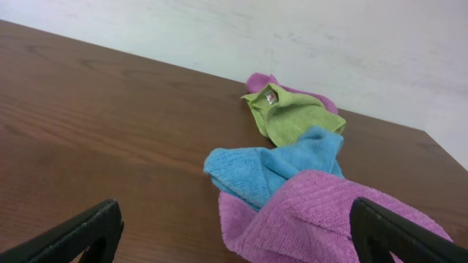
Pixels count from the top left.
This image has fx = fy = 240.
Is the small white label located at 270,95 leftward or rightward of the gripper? Right
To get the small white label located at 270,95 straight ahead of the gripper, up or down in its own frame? Down
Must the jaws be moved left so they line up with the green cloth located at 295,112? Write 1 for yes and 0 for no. 0
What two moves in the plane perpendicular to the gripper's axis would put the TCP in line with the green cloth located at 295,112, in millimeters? Right 111 mm, down 77 mm
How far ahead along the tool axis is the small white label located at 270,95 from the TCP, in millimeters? 358 mm
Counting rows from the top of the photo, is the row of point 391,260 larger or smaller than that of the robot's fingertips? Larger
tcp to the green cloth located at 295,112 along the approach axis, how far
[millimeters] 330 mm
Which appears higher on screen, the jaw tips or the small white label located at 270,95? The small white label located at 270,95
